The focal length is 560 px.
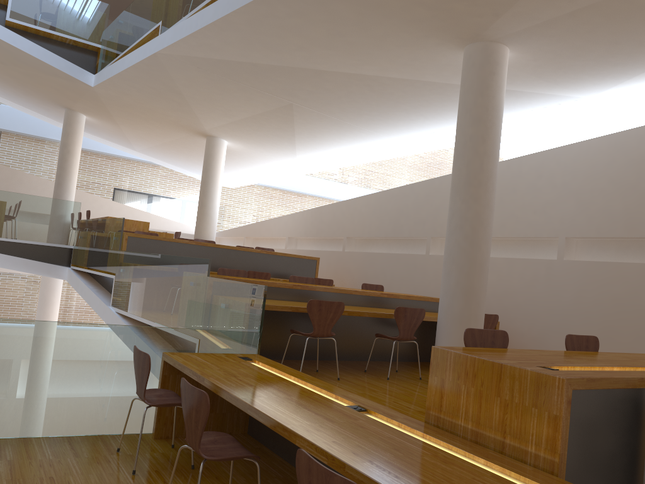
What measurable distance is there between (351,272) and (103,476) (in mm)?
6908

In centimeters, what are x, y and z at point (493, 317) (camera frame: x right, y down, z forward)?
(186, 82, 606)

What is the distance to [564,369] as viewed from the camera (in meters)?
2.58

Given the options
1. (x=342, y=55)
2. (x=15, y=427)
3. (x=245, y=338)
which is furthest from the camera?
(x=342, y=55)

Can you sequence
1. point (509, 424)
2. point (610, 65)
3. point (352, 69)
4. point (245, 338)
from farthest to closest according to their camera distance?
1. point (352, 69)
2. point (610, 65)
3. point (245, 338)
4. point (509, 424)

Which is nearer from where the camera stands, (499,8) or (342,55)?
(499,8)

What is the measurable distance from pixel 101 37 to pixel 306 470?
32.7ft

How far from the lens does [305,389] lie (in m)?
3.28

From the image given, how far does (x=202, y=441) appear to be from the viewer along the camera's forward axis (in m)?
2.82

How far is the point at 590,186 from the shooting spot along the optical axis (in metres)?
6.19

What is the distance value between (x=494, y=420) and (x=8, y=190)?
13473 millimetres

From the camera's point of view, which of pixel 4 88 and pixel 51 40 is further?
pixel 4 88

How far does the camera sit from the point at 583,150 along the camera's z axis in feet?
20.7

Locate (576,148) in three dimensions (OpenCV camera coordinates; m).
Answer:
(2.91, -1.07, 6.39)

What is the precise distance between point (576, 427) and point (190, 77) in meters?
7.11

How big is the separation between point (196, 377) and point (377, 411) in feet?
3.80

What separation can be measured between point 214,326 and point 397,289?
13.9ft

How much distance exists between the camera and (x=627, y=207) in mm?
5809

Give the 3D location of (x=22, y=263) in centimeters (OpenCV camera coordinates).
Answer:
(-499, 36, 928)

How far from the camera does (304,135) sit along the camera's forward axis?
9827 mm

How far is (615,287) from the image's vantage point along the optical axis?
5816mm

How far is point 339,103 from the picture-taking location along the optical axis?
26.0ft

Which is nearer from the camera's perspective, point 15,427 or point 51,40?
point 15,427
